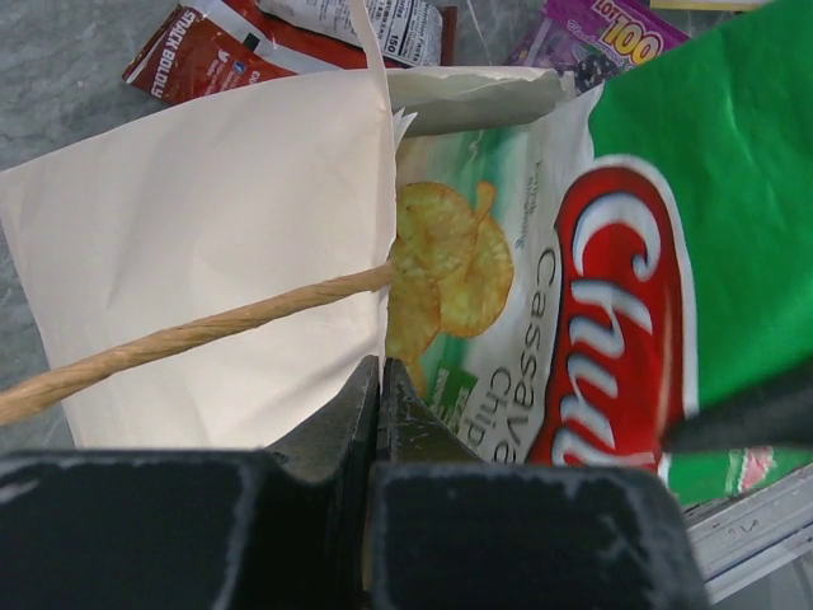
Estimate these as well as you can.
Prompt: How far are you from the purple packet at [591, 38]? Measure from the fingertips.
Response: 37 cm

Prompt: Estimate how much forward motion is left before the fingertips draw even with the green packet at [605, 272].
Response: 2 cm

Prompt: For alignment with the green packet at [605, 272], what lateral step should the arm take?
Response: 6 cm to the right

